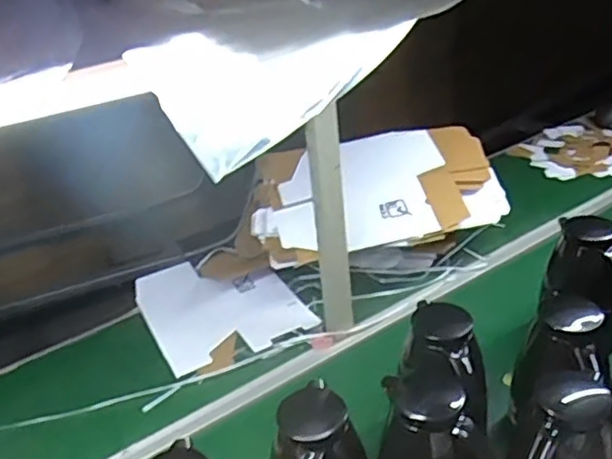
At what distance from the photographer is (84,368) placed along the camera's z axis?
3.834ft

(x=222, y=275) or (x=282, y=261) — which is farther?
(x=222, y=275)

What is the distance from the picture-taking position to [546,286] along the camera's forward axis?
44.97 inches

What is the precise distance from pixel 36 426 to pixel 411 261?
2.423 feet

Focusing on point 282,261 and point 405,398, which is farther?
point 282,261

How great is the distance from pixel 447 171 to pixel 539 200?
44.9 cm

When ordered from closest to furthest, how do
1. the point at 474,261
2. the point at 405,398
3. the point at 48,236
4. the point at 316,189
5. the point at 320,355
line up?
the point at 405,398 → the point at 316,189 → the point at 320,355 → the point at 474,261 → the point at 48,236

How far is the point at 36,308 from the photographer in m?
2.05

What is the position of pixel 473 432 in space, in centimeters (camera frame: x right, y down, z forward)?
(18.3, 22.1, 69.9)

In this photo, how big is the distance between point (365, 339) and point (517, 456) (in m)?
0.34

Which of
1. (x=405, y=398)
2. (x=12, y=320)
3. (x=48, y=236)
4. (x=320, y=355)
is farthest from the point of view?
(x=48, y=236)

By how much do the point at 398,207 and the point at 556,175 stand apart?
2.116 feet

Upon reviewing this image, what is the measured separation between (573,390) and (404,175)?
60.9 centimetres

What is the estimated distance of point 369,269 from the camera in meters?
1.29

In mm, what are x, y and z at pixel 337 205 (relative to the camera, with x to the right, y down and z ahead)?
(52, -39, 1056)

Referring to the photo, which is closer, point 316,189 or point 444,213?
point 316,189

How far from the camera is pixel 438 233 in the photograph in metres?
1.18

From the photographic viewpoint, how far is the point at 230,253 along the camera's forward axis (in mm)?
1361

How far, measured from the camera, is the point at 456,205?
4.055 ft

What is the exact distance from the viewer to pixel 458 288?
4.067ft

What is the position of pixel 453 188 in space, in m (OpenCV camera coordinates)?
(0.290, -0.081, 1.263)

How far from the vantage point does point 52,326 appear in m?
2.09

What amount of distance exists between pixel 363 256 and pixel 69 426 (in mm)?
615
